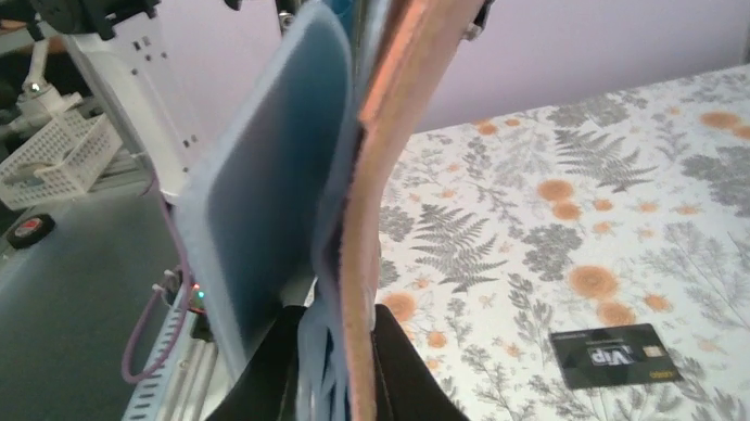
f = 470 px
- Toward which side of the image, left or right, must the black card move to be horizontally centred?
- Left.
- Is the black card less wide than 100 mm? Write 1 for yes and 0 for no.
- 1
